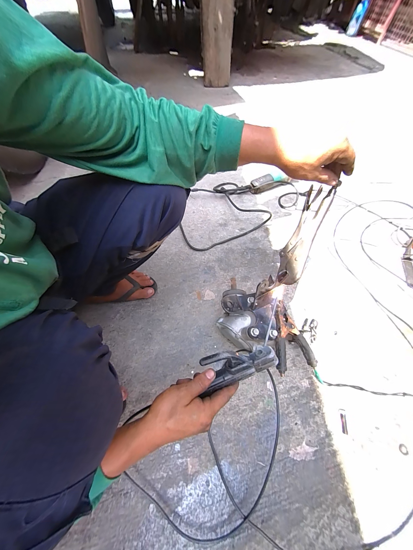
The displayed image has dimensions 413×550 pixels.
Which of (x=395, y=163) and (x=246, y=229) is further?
(x=395, y=163)

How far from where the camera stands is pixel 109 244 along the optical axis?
327 millimetres

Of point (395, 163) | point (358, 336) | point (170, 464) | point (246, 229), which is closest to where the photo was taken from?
point (170, 464)

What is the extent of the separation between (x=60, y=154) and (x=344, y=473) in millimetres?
762

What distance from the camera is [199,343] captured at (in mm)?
541

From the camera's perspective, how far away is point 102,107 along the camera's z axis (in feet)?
0.746

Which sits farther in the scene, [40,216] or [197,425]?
[40,216]

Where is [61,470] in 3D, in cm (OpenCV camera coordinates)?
(-10.0, 13.6, 13.5)

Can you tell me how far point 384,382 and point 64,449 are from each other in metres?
0.691

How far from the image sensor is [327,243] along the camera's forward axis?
0.758m

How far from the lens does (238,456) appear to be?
41.9 cm

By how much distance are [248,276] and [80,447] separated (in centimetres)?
58.7

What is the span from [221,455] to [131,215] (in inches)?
20.42

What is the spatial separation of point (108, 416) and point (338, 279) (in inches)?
29.93

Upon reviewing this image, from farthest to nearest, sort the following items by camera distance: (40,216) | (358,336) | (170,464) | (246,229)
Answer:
(246,229), (358,336), (170,464), (40,216)

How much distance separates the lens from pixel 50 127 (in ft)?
0.669

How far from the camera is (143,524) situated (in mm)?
367

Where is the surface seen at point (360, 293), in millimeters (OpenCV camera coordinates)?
(514, 61, 650)

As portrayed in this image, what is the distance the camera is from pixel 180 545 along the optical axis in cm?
35.4

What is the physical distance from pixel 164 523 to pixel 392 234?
1.153 m

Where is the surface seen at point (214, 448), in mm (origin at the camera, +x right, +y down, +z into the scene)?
(17, 379, 424)

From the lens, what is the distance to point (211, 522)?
1.209 ft

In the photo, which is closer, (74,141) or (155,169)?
(74,141)
